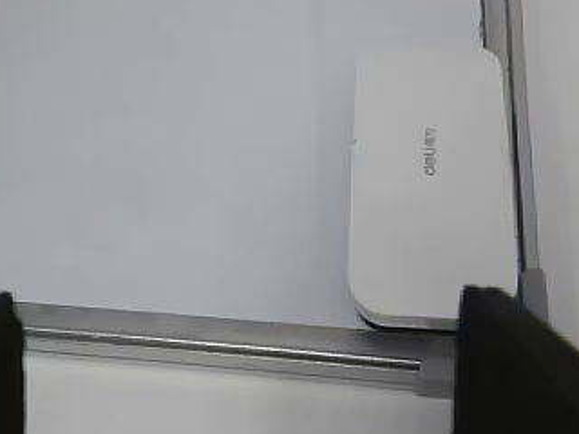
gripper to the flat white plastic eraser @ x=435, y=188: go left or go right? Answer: right
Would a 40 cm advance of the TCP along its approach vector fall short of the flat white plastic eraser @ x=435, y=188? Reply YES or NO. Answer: NO
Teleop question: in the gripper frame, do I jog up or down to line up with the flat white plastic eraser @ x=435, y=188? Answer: down
